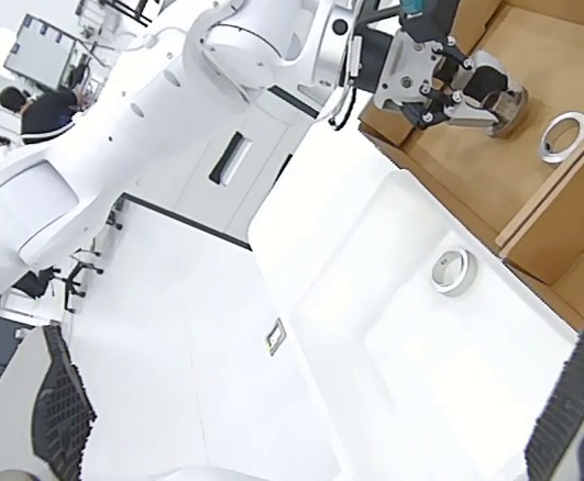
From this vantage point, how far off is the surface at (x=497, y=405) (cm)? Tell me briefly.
The estimated depth of the surface at (x=497, y=405) from the camera is 42 cm.

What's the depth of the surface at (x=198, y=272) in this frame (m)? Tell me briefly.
From the viewpoint of this photo, the surface at (x=198, y=272) is 3.26 m away.

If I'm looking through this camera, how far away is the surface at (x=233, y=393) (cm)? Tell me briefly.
From the lens, the surface at (x=233, y=393) is about 235 cm away.

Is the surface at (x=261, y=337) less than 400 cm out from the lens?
Yes

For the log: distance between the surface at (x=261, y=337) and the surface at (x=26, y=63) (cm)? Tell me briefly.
Measured in 3D, the distance from the surface at (x=261, y=337) to the surface at (x=26, y=63) is 410 cm.

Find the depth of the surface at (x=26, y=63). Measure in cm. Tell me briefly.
The distance between the lens and the surface at (x=26, y=63) is 509 cm.

